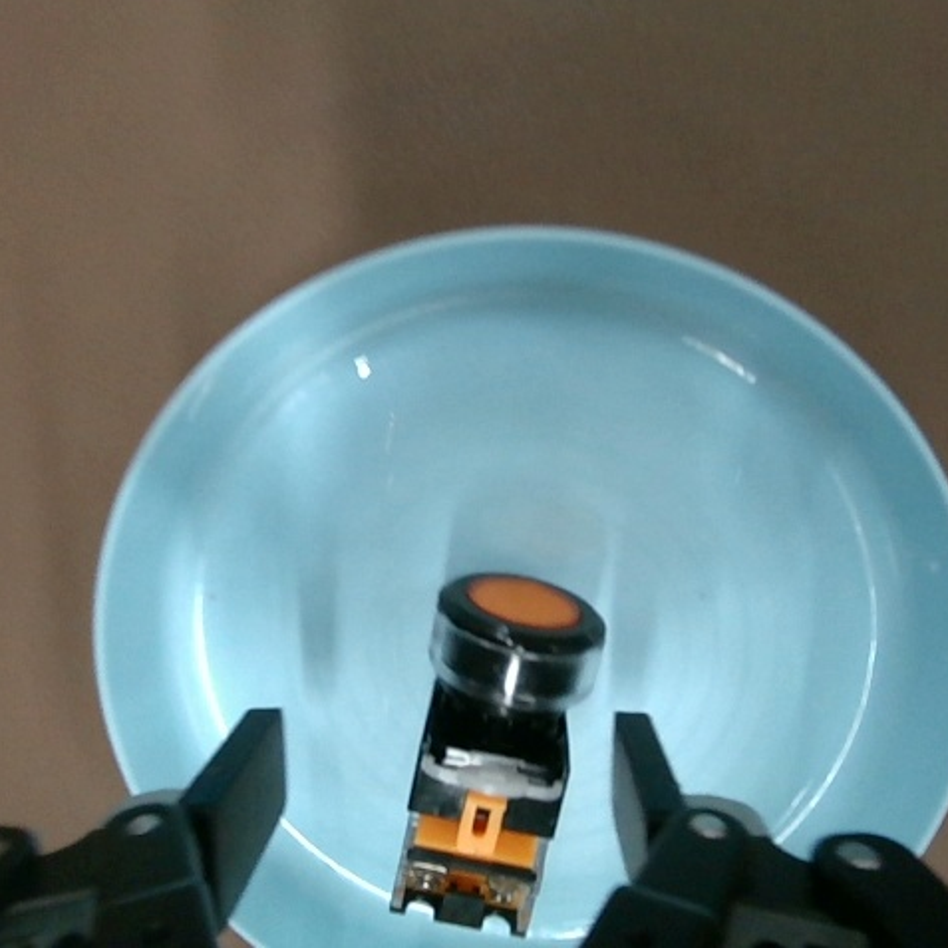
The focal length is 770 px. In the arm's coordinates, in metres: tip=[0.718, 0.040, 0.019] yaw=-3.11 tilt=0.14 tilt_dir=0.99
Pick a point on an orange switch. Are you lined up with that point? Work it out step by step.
Orange switch: at (493, 760)
Spot straight below the gripper: (446, 770)
Gap right in the image ≈ 0.011 m
Gap up in the image ≈ 0.014 m
Image right, in the arm's axes = (cos(yaw), sin(yaw)) = (cos(-3.11), sin(-3.11)) = (-1.000, -0.032)
Image up, in the arm's axes = (-sin(yaw), cos(yaw)) = (0.032, -1.000)
Move = gap right × image right + gap up × image up = 0.011 × (-1.000, -0.032) + 0.014 × (0.032, -1.000) = (-0.011, -0.014) m
Target = tip + move = (0.718, 0.040) + (-0.011, -0.014) = (0.707, 0.026) m
Distance to move = √((-0.011)² + (-0.014)²) = 0.018 m
Lined up (within 0.02 m)? 0.018 < 0.02, so yes
